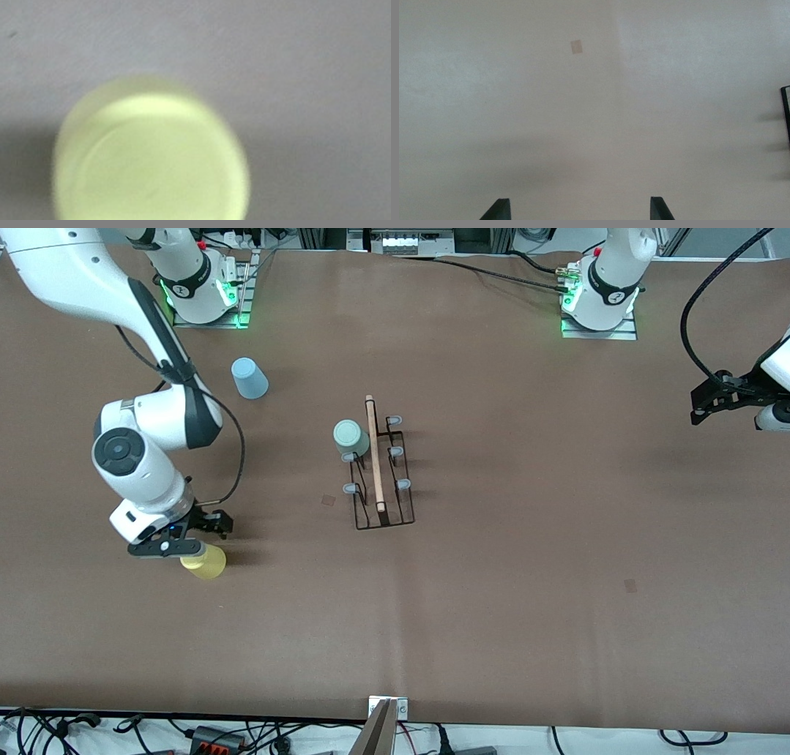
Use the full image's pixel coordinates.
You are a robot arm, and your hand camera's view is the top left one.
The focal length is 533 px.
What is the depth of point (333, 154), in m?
0.241
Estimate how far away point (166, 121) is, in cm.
15.2
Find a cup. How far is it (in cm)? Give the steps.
Position in the image: (151, 180)
Endpoints: (51, 182), (250, 182)
Size in the image = 250 - 51 = 199 px
True size ≈ 5.8 cm
Depth = focal length × true size / size in the image = 533 × 5.8 / 199 = 15.5 cm
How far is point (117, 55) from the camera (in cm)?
23.5
